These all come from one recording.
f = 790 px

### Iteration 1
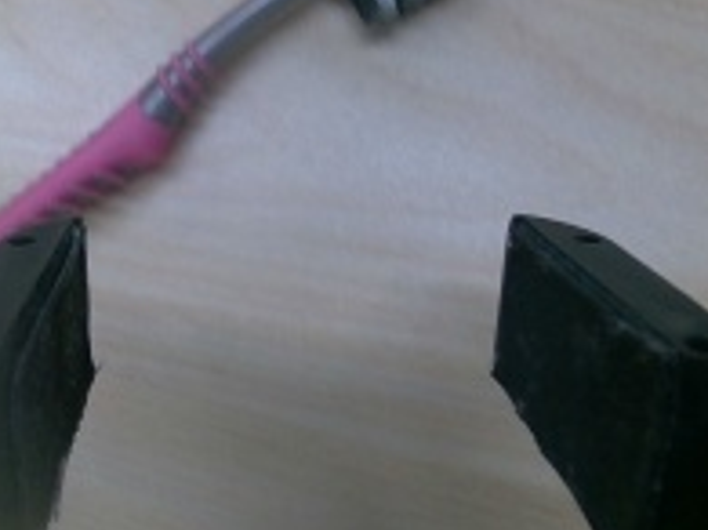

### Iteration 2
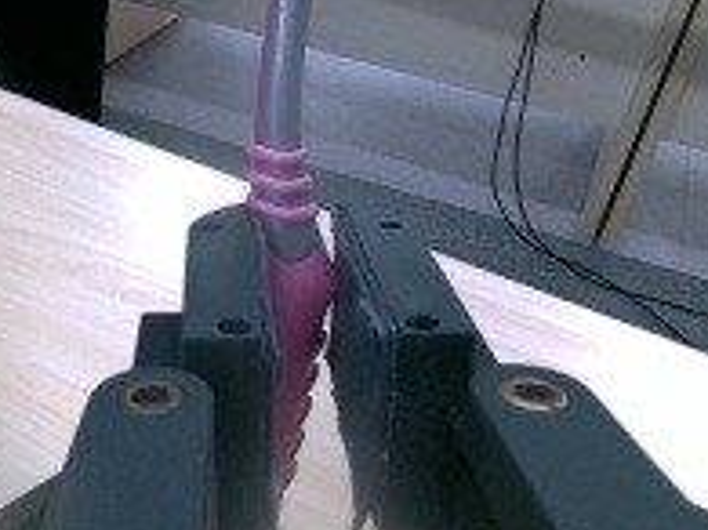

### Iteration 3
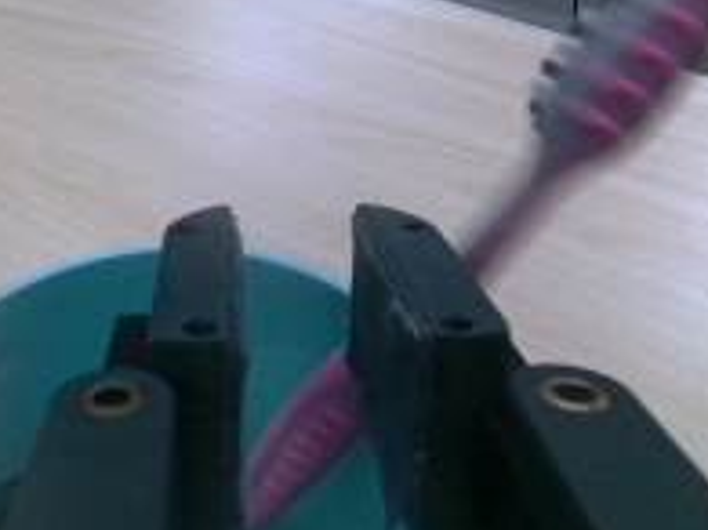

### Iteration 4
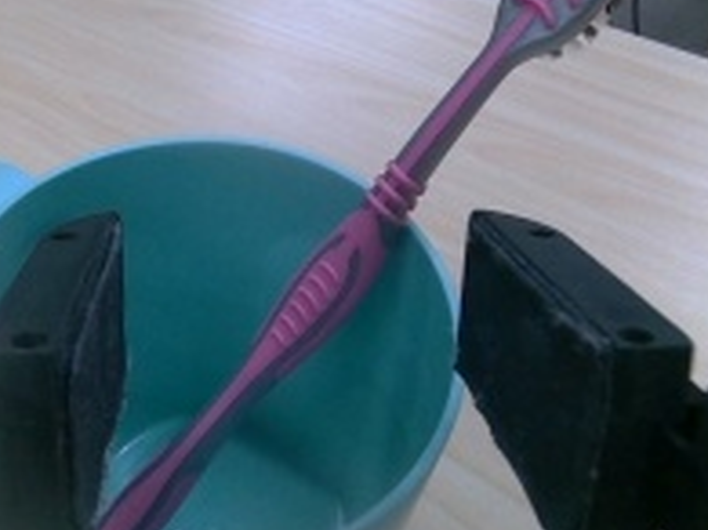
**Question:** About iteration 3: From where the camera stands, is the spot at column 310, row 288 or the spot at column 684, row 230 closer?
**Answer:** The spot at column 310, row 288.

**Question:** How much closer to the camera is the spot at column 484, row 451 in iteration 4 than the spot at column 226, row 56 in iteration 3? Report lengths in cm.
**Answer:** 10.2 cm.

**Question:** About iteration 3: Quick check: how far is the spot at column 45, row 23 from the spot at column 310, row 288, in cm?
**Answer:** 27.9 cm.

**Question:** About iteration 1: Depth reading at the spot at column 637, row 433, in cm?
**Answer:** 7.9 cm.

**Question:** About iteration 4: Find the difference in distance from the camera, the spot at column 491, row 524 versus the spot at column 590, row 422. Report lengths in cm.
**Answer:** 13.9 cm.

